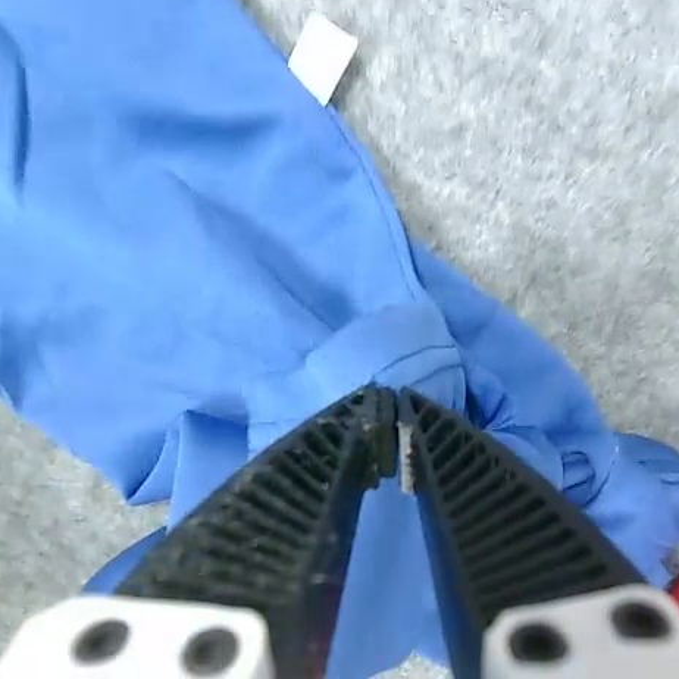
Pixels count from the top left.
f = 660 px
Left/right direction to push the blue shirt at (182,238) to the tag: right.
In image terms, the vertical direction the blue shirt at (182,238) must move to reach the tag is up.
